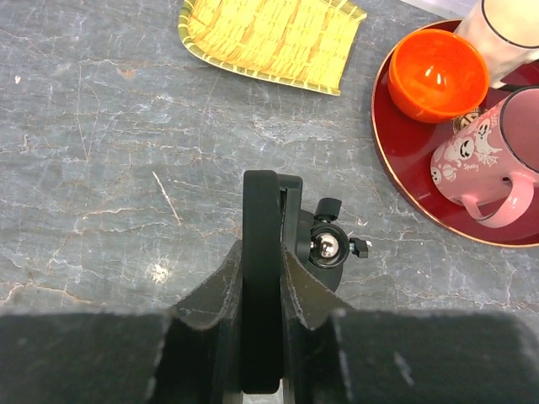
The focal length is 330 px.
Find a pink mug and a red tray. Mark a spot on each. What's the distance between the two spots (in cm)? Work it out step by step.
Pink mug: pixel (487, 164), depth: about 30.3 cm
Red tray: pixel (407, 142), depth: about 40.0 cm
Gap across the image: about 5.1 cm
Depth gap = 40.0 - 30.3 = 9.7 cm
Total distance = sqrt(gap across the image^2 + depth gap^2) = sqrt(5.1^2 + 9.7^2) = 11.0 cm
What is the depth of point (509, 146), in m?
0.28
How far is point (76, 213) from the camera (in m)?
0.35
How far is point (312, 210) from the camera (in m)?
0.37
